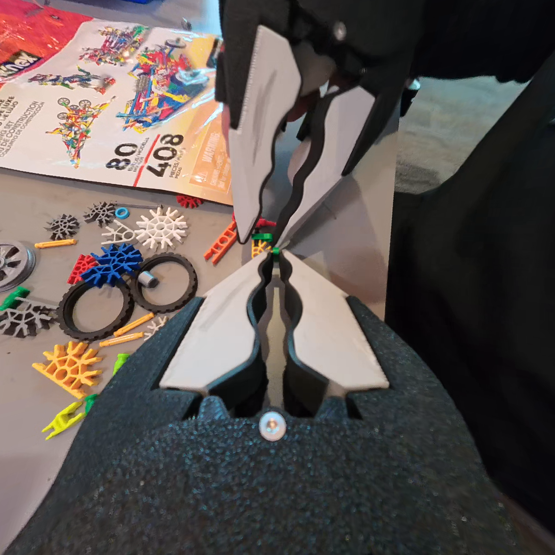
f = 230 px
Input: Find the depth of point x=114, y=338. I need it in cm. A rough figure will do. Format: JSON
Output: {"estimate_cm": 15}
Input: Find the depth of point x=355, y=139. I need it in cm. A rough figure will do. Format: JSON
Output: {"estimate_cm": 13}
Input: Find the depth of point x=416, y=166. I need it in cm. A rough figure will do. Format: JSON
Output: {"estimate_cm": 126}
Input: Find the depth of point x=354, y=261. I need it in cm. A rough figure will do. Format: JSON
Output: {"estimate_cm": 19}
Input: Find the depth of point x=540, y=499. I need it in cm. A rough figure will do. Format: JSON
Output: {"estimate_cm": 17}
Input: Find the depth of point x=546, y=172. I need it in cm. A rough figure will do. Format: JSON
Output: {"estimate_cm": 14}
